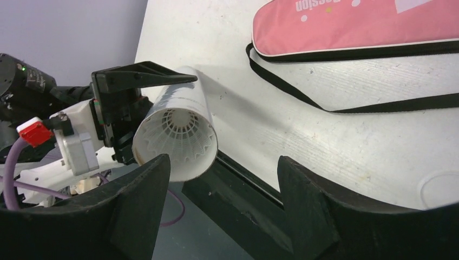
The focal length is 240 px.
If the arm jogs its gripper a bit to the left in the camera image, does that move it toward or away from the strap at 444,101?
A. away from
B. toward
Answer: A. away from
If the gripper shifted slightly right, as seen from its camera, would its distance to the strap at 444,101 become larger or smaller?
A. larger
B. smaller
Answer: B. smaller
